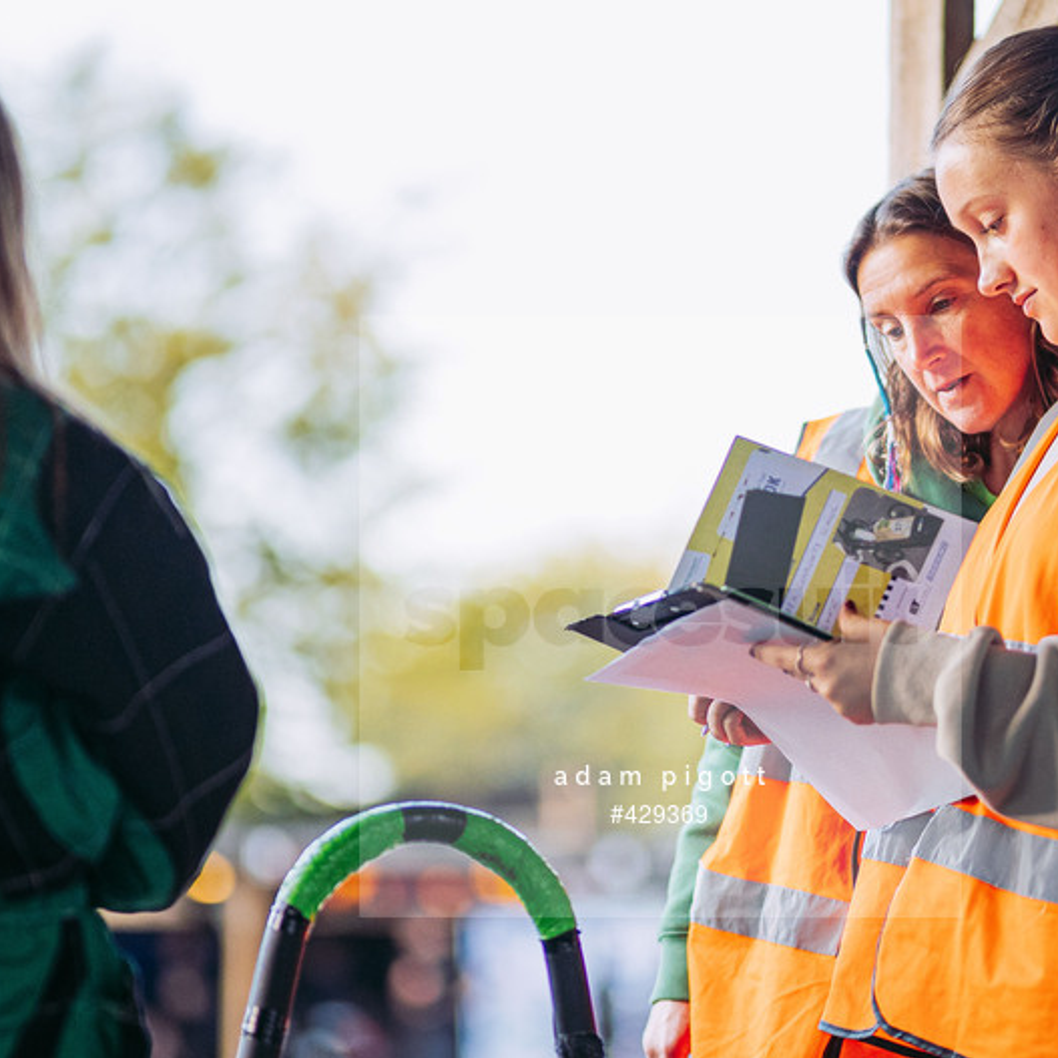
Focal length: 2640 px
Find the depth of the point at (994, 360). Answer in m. ~2.441 m
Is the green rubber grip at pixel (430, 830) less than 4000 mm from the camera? Yes
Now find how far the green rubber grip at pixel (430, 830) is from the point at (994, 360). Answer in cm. ~67.4 cm
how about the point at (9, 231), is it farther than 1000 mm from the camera Yes
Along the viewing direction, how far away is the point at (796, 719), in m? ~2.243 m
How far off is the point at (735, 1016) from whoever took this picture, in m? ~2.399 m
